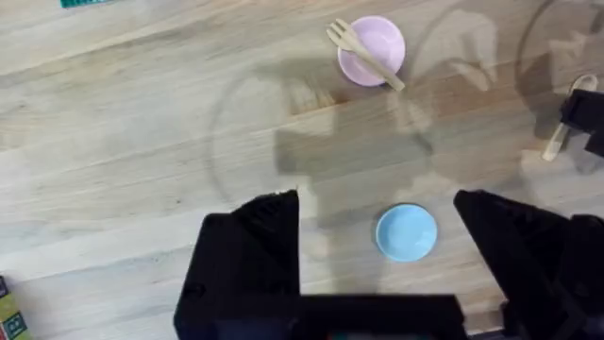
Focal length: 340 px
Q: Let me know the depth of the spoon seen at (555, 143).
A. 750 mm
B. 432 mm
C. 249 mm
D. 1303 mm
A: B
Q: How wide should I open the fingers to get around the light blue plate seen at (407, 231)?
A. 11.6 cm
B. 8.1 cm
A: B
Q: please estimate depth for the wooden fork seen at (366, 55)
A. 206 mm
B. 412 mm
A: B
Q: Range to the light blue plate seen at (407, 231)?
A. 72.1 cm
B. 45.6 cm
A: B
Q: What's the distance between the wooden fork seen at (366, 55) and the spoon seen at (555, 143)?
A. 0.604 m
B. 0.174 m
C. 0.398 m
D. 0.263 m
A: D
